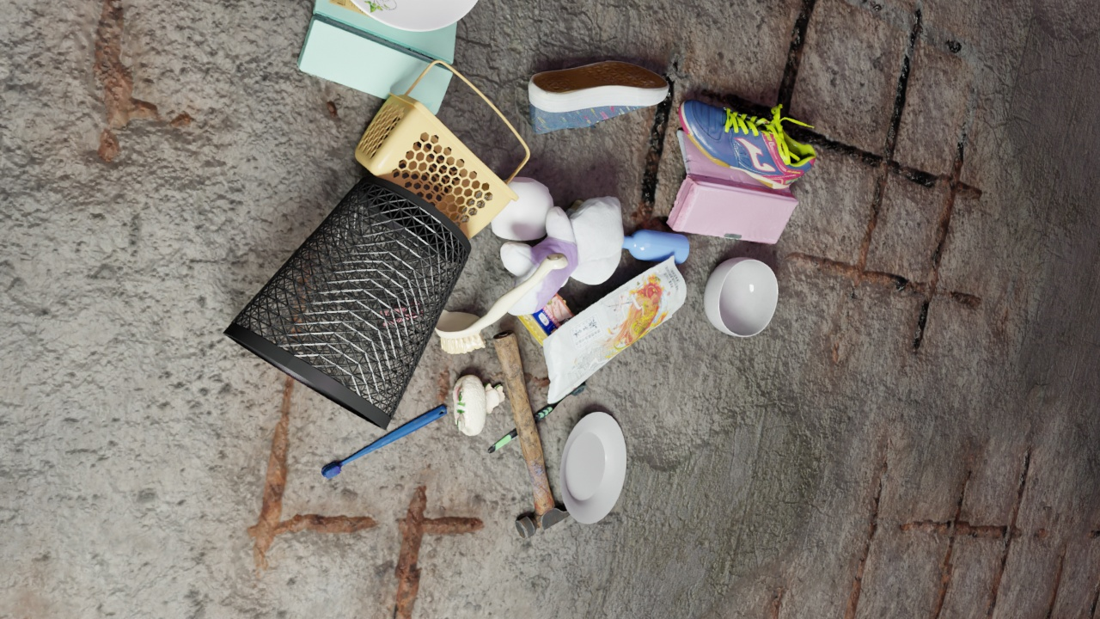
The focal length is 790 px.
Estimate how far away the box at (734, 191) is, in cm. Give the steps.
Edge pixels: (676, 135), (798, 202)
True span across the view ≈ 22.7 cm
Apparent span = √((798 - 676)² + (202 - 135)²) = 139 px
Distance = focal length × true span / apparent span = 790 × 22.7 / 139 = 129.0 cm
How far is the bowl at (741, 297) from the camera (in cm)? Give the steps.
Edge pixels: (741, 256), (741, 337)
True span across the view ≈ 13.5 cm
Apparent span = 337 - 256 = 81 px
Distance = focal length × true span / apparent span = 790 × 13.5 / 81 = 131.7 cm
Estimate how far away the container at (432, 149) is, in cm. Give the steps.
Edge pixels: (381, 105), (516, 198)
True span across the view ≈ 20.9 cm
Apparent span = √((516 - 381)² + (198 - 105)²) = 164 px
Distance = focal length × true span / apparent span = 790 × 20.9 / 164 = 100.7 cm
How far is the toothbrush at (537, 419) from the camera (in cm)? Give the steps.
Edge pixels: (489, 452), (584, 383)
True span across the view ≈ 18.1 cm
Apparent span = √((584 - 489)² + (452 - 383)²) = 117 px
Distance = focal length × true span / apparent span = 790 × 18.1 / 117 = 122.2 cm
